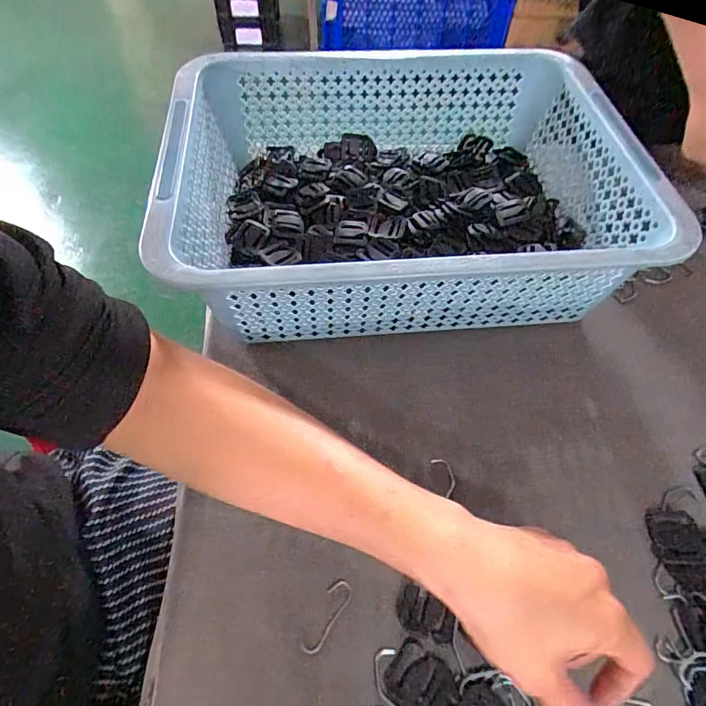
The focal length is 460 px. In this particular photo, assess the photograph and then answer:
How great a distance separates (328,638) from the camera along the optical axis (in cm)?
29.3

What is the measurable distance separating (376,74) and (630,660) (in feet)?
1.615

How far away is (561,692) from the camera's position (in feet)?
0.737

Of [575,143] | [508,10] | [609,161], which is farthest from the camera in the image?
[508,10]

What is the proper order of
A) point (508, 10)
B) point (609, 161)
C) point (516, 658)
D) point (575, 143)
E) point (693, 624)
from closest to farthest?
point (516, 658) → point (693, 624) → point (609, 161) → point (575, 143) → point (508, 10)

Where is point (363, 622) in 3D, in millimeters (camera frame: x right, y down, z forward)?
(7, 169, 297)

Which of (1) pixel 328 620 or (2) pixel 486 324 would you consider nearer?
(1) pixel 328 620

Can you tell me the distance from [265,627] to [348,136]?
0.459 metres

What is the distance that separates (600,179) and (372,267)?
254mm

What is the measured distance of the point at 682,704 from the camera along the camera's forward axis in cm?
27.8

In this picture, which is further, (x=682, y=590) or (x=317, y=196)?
(x=317, y=196)

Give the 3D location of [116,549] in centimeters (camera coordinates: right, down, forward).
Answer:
(-19.9, 16.5, 40.1)

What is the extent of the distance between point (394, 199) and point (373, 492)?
312mm

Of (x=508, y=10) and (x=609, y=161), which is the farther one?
(x=508, y=10)

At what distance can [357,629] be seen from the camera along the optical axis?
295mm

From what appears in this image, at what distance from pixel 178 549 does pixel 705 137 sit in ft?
1.892

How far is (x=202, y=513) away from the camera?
0.338 m

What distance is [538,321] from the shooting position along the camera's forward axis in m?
0.408

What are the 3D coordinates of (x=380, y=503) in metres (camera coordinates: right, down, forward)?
(0.014, 0.077, 0.242)

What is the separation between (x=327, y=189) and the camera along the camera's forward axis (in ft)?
1.528

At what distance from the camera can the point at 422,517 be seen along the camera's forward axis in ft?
0.782

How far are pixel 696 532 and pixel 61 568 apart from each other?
0.480 meters

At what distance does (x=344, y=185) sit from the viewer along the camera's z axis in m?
0.471
